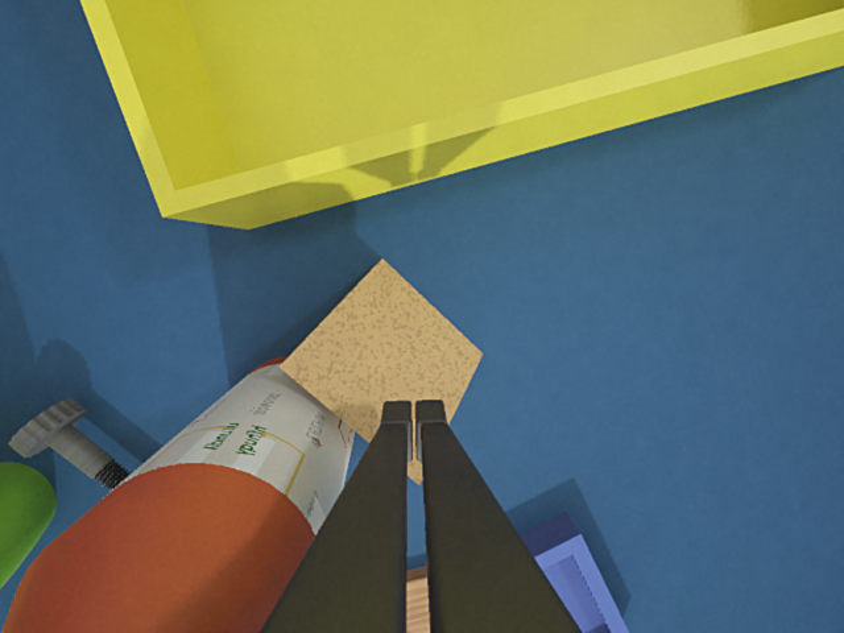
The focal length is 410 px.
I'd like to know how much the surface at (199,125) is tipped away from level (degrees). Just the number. 90
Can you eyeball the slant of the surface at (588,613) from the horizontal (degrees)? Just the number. 0
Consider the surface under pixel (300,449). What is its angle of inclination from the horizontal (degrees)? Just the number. 90
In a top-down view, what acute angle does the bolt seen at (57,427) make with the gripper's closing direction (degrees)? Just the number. 47
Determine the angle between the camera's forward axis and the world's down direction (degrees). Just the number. 10
